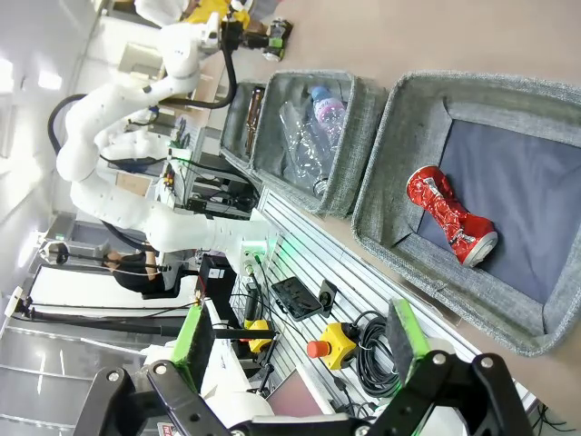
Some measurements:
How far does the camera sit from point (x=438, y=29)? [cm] 41.0 cm.
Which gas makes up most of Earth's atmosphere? Nitrogen
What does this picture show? A sideways view of a robotics workspace with a white robot arm, grey fabric bins holding a crushed can and plastic bottles, and a gripper's jaws at the edge.
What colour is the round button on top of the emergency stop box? Red
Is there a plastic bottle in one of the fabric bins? Yes, there is
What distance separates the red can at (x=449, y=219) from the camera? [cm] 32.5 cm.
